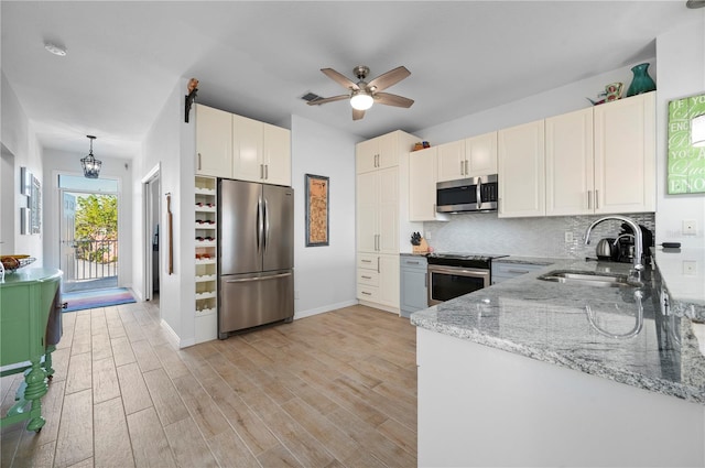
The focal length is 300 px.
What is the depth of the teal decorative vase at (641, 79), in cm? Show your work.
Opposite edges: (641, 63), (641, 94)
True size ≈ 27.2 cm
Apparent size = 94 - 63 = 31 px
Depth = focal length * true size / apparent size = 300 * 27.2 / 31 = 263.2 cm
